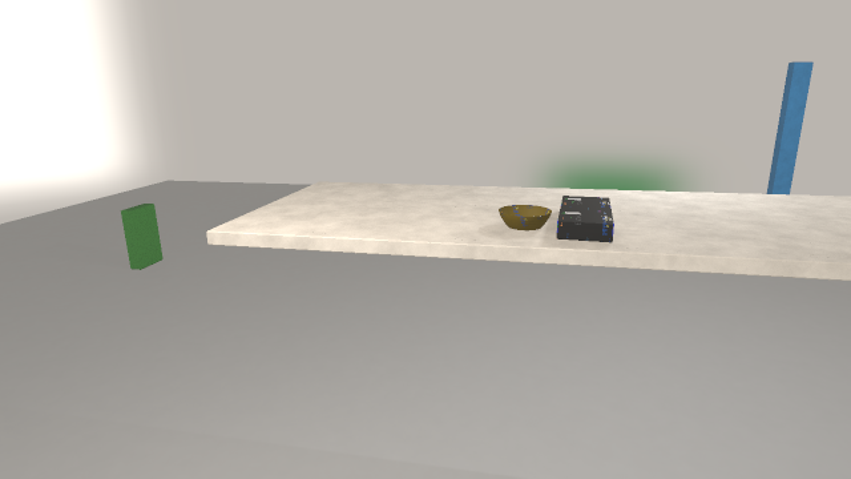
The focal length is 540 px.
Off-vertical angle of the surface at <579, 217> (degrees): 88
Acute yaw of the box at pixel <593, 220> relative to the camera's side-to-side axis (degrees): 74
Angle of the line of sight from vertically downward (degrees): 74
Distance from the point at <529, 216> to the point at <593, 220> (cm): 16.3
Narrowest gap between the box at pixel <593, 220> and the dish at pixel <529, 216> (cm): 1.5
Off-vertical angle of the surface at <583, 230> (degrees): 0
